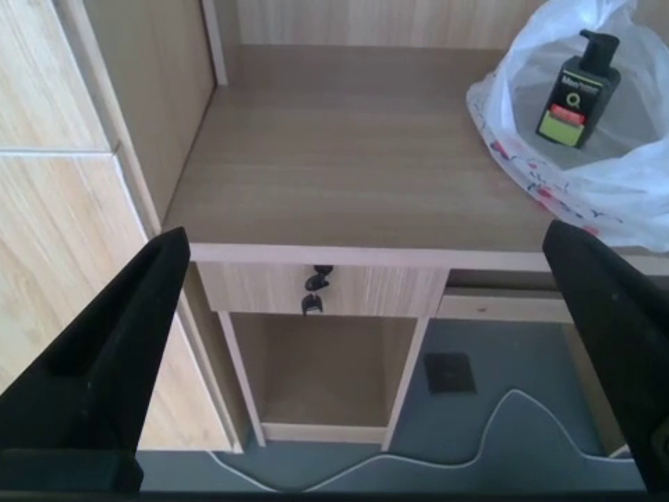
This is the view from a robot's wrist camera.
Operator: Guess how far the cabinet located at (0, 251) is from the lens.
Options: 0.478m | 1.030m | 2.220m | 4.786m
Robot: 0.478m
Operator: Guess how far the bag located at (629, 168) is from the lens.
Options: 1.690m | 0.425m | 0.848m
Robot: 0.425m
Operator: Guess how far the surface at (34, 292) is from the lens.
Options: 0.531m | 1.016m
Robot: 0.531m
Operator: Guess how far the surface at (428, 77) is from the lens.
Options: 2.362m | 1.288m | 4.332m | 0.702m
Robot: 0.702m
Operator: Guess how far the surface at (508, 338) is from the lens.
Options: 1.172m | 0.461m | 1.868m | 0.735m
Robot: 1.172m
Operator: Guess how far the surface at (548, 381) is from the lens.
Options: 1.105m | 1.639m
Robot: 1.105m
Operator: If I'm looking through this camera, how far away is the surface at (521, 402)?
Options: 2.191m | 1.074m
Robot: 1.074m
